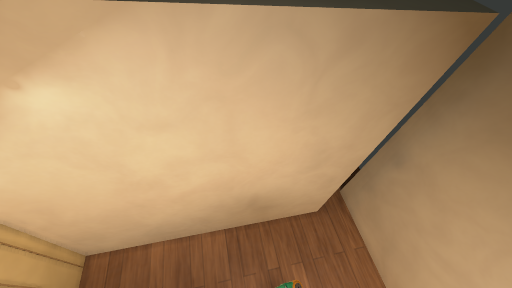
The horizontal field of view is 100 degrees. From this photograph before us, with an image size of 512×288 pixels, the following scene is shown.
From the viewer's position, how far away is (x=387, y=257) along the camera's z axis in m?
2.209

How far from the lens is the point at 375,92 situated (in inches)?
44.51

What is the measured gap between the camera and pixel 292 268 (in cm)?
228.9

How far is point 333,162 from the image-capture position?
169.2 centimetres

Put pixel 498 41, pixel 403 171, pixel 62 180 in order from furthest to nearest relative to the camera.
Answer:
1. pixel 403 171
2. pixel 498 41
3. pixel 62 180

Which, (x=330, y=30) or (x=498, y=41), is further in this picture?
(x=498, y=41)

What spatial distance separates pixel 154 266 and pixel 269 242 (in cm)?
121.0

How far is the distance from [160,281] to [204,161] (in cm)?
160.2

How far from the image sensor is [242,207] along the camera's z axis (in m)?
2.039

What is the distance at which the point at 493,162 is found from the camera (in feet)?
4.264

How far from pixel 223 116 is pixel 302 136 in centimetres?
52.8

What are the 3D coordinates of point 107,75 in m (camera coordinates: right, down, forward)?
(-0.516, -0.238, 0.746)

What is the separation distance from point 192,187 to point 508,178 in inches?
76.03

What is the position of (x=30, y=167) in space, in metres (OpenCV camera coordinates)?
(-1.068, 0.111, 1.016)

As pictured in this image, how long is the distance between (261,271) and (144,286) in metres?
1.142

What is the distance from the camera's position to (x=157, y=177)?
1.319m

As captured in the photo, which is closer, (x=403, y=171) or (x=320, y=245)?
(x=403, y=171)

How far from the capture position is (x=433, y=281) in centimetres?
175.3

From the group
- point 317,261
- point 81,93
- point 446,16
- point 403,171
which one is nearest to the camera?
point 81,93

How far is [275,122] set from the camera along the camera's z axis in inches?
45.16

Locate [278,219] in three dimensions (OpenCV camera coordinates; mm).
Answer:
(272, 912, 2593)

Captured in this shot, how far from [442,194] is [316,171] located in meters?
0.928

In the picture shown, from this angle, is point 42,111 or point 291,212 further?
point 291,212
